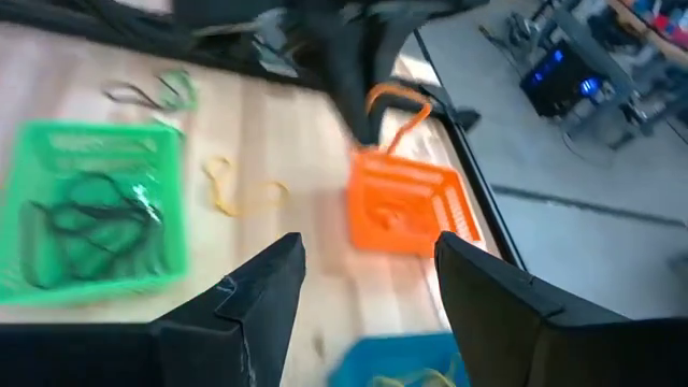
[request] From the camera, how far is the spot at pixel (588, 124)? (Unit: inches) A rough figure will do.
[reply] About 113 in
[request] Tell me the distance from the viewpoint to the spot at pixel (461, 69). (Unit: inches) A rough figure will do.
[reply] About 114 in
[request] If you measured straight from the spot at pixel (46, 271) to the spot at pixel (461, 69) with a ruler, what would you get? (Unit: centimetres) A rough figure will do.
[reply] About 308 cm
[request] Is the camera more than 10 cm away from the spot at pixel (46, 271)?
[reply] Yes
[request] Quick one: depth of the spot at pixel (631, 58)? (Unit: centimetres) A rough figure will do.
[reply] About 277 cm
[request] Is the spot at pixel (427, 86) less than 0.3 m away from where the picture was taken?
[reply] No
